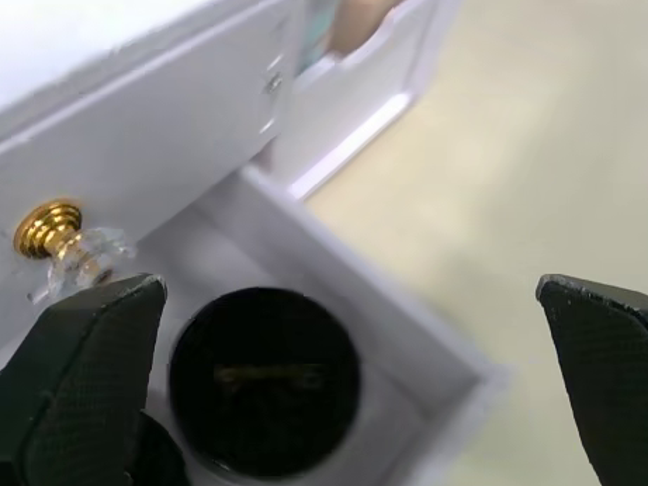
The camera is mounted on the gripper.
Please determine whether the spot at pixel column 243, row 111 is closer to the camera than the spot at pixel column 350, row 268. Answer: Yes.
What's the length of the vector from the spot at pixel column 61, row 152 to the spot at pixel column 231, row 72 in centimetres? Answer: 4 cm.
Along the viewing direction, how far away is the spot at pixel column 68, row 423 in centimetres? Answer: 6 cm.
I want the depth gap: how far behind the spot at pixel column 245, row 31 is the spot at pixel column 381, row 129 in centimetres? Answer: 13 cm.
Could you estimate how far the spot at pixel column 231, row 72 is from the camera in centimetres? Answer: 13 cm.
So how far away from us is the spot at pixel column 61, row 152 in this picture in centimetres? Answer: 10 cm.
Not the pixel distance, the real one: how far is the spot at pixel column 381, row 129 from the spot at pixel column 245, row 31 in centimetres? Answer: 14 cm.
